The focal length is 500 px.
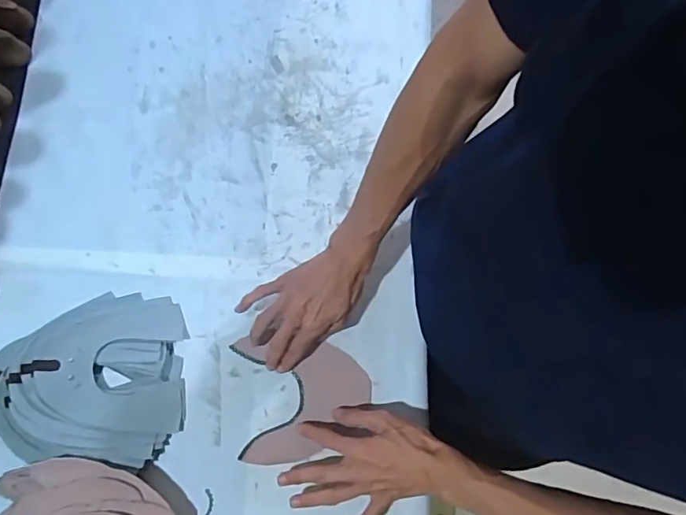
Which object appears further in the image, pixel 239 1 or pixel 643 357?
pixel 239 1

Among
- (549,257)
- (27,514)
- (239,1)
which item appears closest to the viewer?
(549,257)

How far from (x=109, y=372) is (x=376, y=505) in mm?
342

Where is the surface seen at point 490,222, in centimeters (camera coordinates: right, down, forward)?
(11.2, -2.7, 39.7)

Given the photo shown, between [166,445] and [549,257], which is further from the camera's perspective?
[166,445]

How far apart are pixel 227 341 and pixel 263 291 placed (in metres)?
0.096

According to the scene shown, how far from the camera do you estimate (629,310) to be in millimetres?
288

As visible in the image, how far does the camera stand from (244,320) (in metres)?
0.638

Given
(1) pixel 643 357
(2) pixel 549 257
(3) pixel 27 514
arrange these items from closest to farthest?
(1) pixel 643 357, (2) pixel 549 257, (3) pixel 27 514

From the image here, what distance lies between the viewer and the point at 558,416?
1.200 ft

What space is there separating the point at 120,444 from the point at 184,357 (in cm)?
12.2

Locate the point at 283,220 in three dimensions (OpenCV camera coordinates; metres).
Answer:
(-0.081, -0.050, 0.674)

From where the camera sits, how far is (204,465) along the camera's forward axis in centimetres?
59.6

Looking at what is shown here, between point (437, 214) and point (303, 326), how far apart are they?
0.192 metres

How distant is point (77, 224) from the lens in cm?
64.9

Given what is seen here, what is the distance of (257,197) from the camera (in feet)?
2.225

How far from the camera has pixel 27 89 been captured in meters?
0.680

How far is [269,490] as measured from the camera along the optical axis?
59.7 cm

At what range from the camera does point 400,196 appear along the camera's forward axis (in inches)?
19.63

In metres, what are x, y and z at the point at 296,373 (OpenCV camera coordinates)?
(-0.060, 0.146, 0.629)

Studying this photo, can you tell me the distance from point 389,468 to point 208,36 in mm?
622

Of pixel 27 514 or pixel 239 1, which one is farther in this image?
pixel 239 1

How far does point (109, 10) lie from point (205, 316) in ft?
1.603
